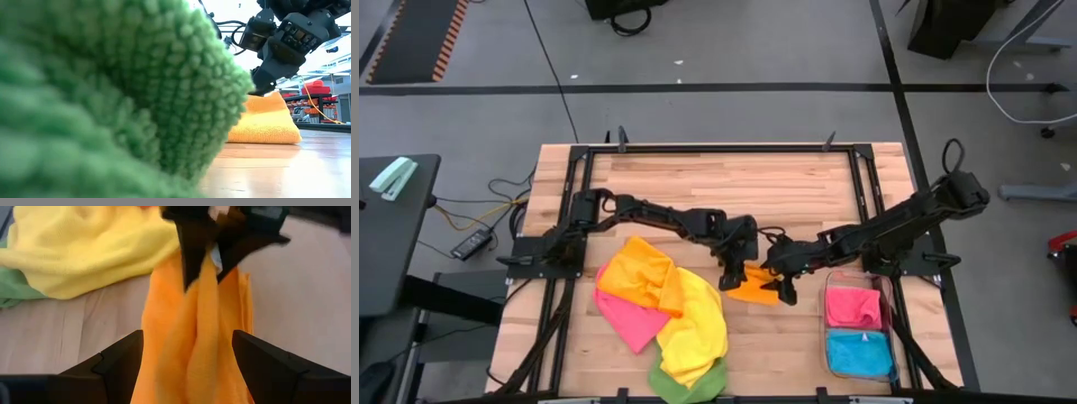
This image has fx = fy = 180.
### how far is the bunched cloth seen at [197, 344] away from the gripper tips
7 mm

